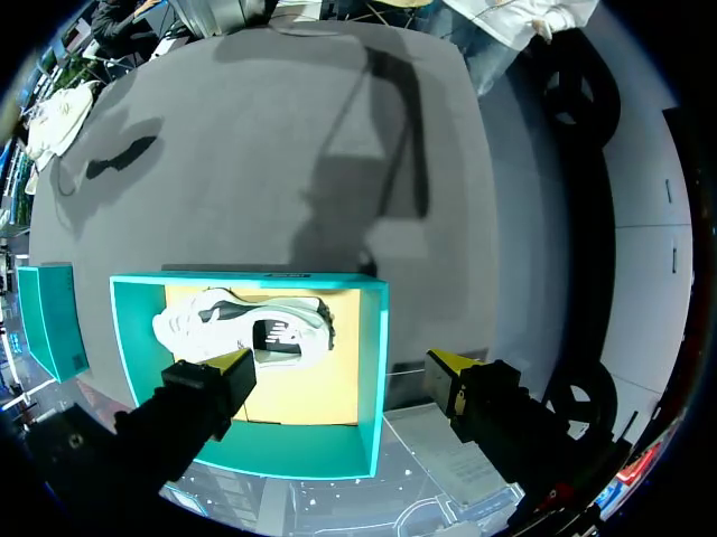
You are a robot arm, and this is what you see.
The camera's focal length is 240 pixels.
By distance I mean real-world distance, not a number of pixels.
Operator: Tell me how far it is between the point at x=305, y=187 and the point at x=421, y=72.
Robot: 14.9 inches
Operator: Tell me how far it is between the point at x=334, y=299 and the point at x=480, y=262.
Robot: 11.0 inches
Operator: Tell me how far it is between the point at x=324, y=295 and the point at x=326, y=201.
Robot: 5.8 inches
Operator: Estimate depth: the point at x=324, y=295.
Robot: 14.5 inches
